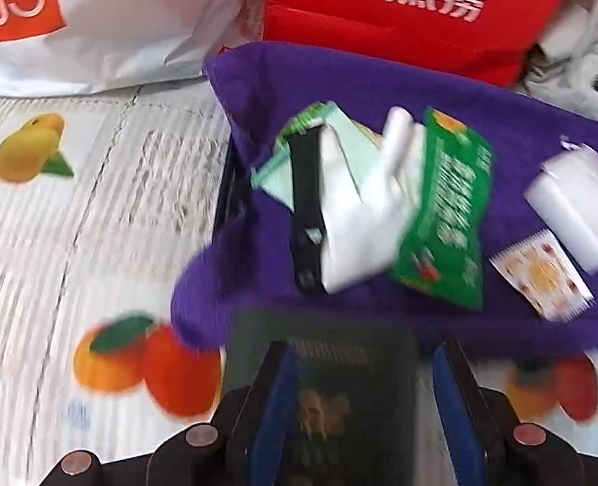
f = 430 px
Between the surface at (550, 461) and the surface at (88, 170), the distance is 29.1 centimetres.
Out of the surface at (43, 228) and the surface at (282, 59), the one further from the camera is the surface at (282, 59).
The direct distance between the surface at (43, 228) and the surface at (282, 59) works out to 20.1 centimetres.
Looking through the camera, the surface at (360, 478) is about 14.0 centimetres away.
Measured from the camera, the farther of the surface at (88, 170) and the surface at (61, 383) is the surface at (88, 170).
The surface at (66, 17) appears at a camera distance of 20.6 centimetres.
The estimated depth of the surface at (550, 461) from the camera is 6.1 centimetres.
